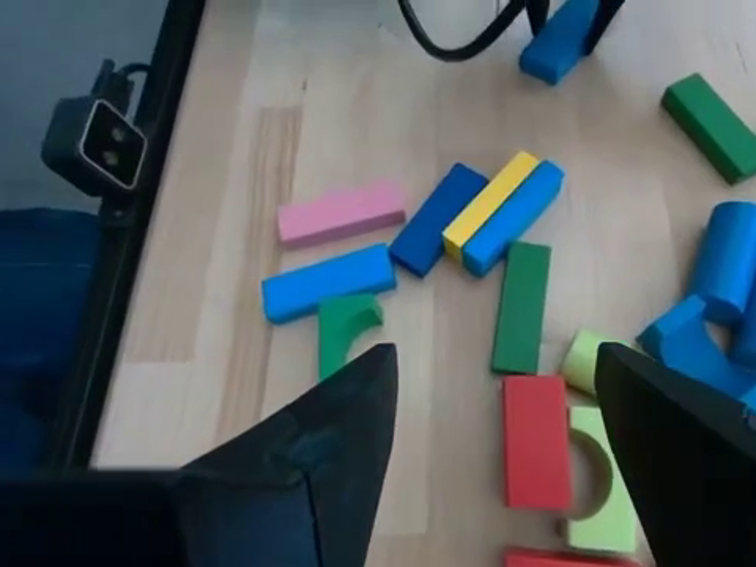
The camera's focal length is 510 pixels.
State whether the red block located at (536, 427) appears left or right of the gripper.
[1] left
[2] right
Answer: 2
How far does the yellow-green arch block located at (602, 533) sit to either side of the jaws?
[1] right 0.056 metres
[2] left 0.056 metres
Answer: 1
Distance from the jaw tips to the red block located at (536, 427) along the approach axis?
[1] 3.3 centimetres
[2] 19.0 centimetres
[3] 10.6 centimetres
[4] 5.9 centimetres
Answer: 3
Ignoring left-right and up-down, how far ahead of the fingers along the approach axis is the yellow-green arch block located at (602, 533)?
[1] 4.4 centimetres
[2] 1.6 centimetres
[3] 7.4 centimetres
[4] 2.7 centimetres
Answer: 3
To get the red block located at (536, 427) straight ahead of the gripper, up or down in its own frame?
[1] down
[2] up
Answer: 1
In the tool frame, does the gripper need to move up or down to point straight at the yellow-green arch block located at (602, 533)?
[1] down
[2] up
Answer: 1
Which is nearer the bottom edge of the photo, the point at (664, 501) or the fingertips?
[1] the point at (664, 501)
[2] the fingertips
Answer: 1
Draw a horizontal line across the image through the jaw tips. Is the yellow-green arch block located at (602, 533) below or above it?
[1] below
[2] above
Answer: 1
